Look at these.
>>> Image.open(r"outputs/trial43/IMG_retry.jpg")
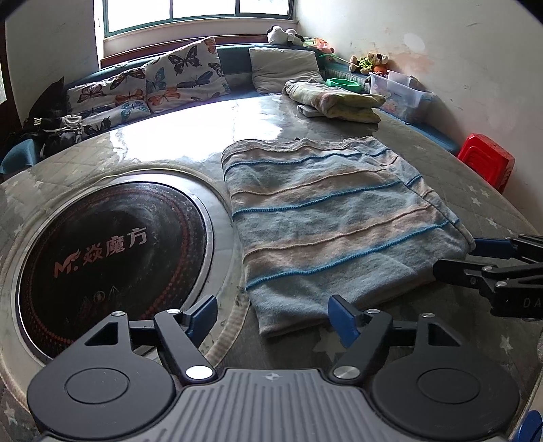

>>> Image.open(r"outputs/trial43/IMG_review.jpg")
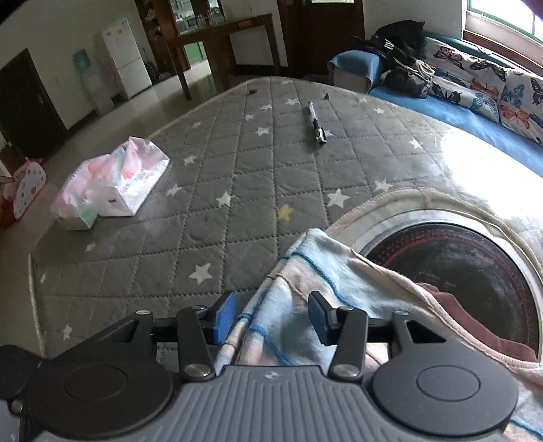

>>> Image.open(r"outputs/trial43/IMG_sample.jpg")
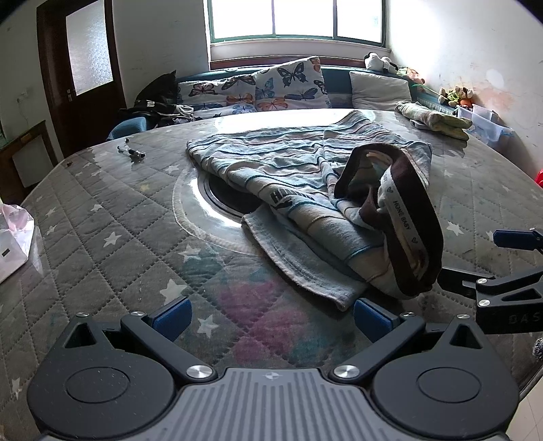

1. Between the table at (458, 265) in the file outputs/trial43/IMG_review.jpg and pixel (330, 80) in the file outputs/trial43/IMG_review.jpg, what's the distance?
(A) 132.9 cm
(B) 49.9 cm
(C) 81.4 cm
(A) 132.9 cm
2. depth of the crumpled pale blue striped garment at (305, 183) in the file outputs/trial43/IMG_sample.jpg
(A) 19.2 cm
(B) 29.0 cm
(B) 29.0 cm
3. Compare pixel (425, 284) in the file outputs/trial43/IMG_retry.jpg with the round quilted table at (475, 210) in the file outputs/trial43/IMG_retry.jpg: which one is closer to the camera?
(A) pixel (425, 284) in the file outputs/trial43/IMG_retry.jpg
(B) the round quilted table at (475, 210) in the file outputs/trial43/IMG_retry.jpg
(A) pixel (425, 284) in the file outputs/trial43/IMG_retry.jpg
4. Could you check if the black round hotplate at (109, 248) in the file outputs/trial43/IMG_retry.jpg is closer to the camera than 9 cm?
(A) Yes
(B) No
(B) No
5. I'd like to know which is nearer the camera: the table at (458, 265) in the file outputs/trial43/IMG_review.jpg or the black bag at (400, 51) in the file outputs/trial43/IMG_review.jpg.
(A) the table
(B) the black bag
(A) the table
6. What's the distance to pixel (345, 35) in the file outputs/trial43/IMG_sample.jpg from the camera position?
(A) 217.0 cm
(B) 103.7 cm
(A) 217.0 cm
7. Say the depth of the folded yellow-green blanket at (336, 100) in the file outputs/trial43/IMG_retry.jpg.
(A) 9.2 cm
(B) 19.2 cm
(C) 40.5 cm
(C) 40.5 cm
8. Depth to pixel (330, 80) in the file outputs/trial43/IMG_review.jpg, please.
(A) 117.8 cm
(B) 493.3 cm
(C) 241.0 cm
(A) 117.8 cm
